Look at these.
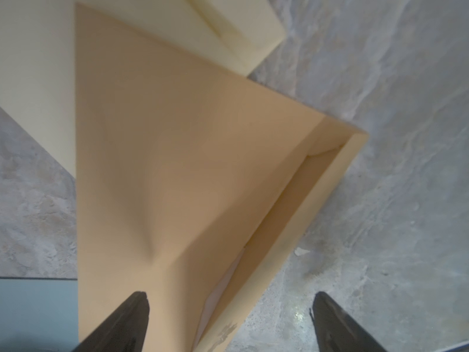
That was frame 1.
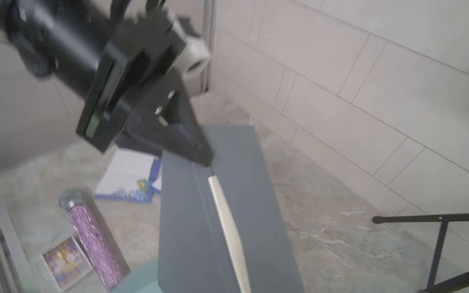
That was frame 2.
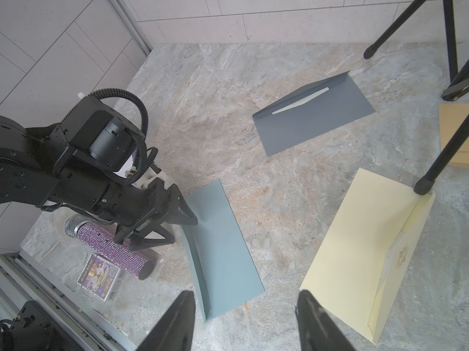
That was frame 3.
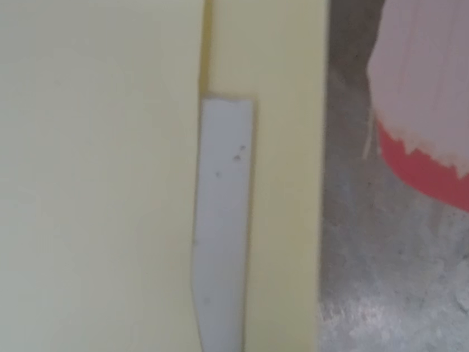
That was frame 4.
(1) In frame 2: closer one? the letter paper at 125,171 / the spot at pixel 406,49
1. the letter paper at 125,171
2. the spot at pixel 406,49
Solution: 2.
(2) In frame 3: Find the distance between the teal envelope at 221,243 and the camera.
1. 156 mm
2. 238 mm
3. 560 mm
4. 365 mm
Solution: 4.
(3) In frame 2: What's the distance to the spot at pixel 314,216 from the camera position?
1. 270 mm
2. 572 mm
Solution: 2.
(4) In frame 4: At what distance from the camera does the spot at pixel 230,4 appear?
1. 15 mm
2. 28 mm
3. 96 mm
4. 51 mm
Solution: 3.
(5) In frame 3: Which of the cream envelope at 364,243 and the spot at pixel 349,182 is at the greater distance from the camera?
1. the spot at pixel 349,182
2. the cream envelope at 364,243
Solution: 1.
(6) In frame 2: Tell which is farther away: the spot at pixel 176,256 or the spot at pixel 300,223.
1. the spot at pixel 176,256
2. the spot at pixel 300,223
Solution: 2.
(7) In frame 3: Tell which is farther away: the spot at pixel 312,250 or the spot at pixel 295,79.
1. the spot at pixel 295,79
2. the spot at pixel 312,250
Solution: 1.
